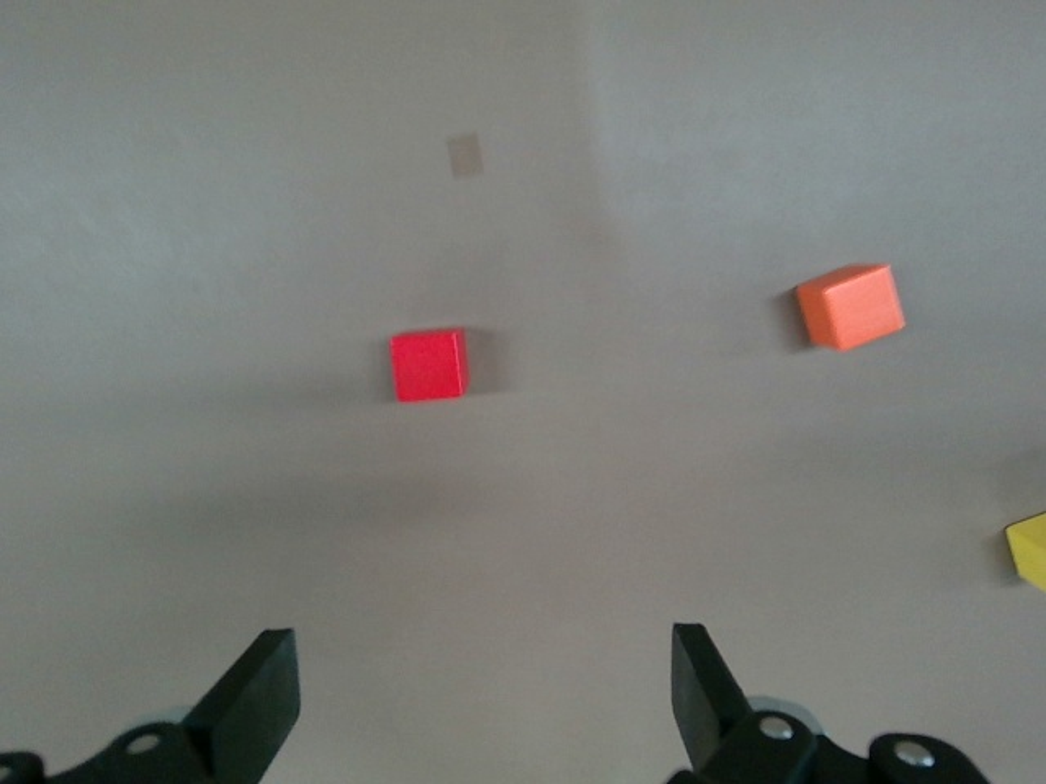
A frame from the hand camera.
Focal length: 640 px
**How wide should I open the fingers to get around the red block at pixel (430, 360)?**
0.055 m

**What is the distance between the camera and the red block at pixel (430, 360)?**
0.462 m

